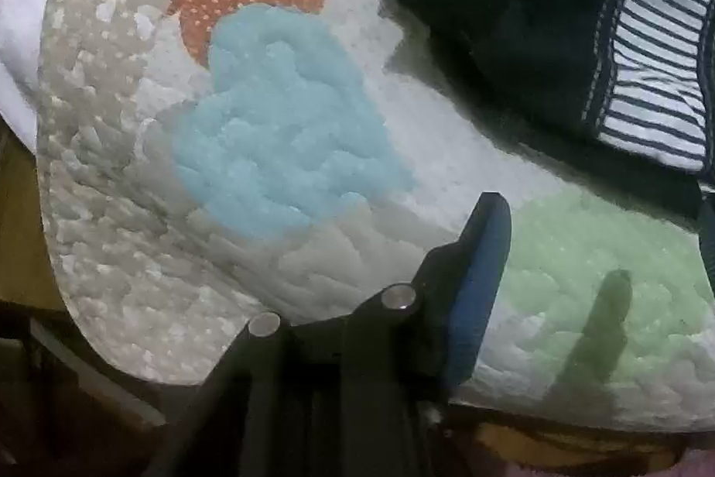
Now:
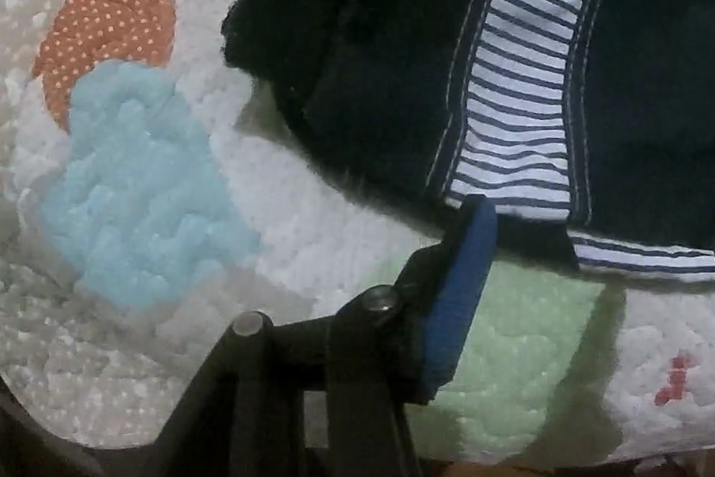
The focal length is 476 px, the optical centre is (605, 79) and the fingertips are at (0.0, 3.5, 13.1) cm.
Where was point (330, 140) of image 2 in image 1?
[499, 85]
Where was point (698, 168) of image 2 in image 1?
out of view
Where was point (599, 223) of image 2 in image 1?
out of view
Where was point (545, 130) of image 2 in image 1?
[682, 91]
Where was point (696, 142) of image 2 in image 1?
out of view
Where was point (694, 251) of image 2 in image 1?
out of view
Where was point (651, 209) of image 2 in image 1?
out of view
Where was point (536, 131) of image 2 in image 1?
[674, 92]
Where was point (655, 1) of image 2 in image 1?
out of view
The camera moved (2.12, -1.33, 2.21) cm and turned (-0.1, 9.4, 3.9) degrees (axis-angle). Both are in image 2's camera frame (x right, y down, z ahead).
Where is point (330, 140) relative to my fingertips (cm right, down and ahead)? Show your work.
In image 1: (499, 85)
Lens distortion: too large to triangulate
Estimated depth ≈ 12.4 cm
Right of the camera ≈ -8.2 cm
Down from the camera ≈ 1.8 cm
From the fingertips = (right, down, depth) − fingertips = (-8.2, 1.8, 12.4) − (0.0, 3.5, 13.1) = (-8.2, -1.7, -0.7) cm
Between the fingers? no
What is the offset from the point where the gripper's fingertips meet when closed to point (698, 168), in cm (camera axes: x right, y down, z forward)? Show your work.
In image 1: out of view, so can't triangulate
Estimated depth ≈ 19.4 cm
Right of the camera = (x − centre x) × depth / focal length = (698 − 605) × 19.4 / 476 = 3.8 cm
Down from the camera = (y − centre y) × depth / focal length = (168 − 79) × 19.4 / 476 = 3.6 cm
From the fingertips = (right, down, depth) − fingertips = (3.8, 3.6, 19.4) − (0.0, 3.5, 13.1) = (3.8, 0.1, 6.3) cm
Between the fingers? no
